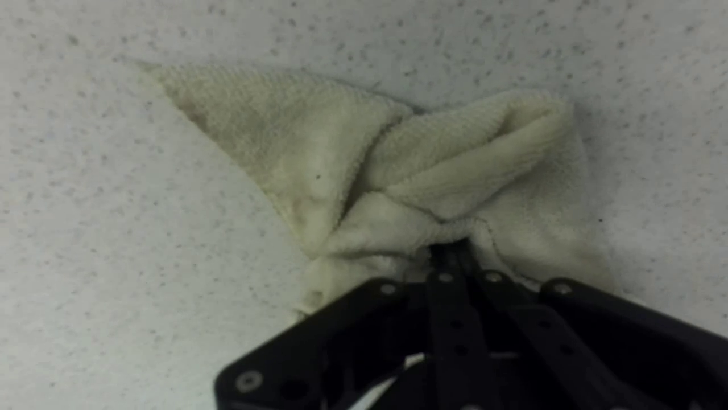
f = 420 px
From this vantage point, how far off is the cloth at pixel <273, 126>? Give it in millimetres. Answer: ~142mm
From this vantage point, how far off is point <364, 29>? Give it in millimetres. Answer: ~131mm
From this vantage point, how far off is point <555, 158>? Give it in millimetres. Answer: ~146mm
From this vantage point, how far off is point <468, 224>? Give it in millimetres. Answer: ~155mm
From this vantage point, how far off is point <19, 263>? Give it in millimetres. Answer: ~177mm
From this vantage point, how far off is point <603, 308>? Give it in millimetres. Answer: ~110mm
